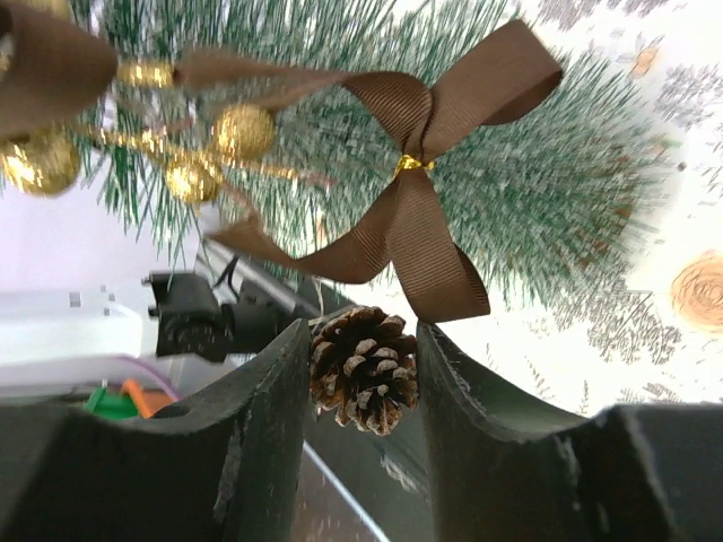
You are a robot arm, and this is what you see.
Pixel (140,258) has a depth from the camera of 722 mm.
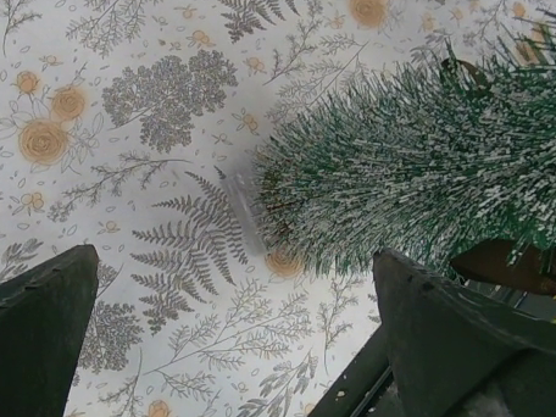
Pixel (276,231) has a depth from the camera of 448 mm.
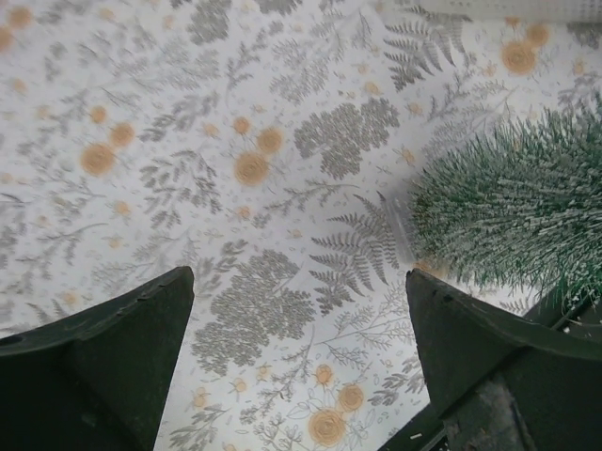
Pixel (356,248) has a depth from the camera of 426 mm.
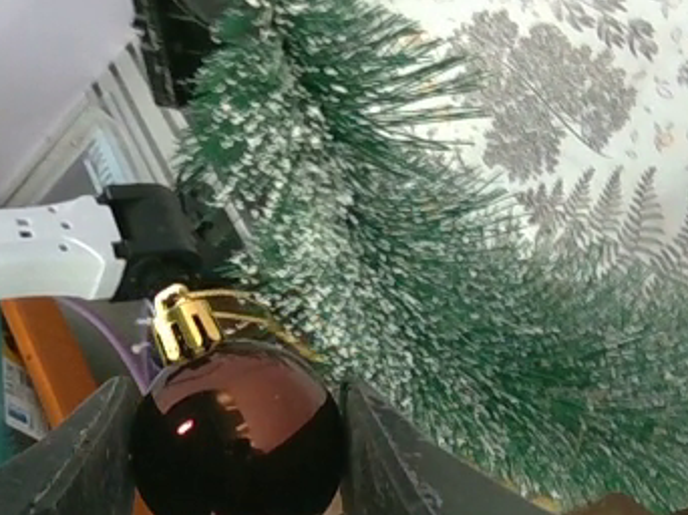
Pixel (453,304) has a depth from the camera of 228 mm.
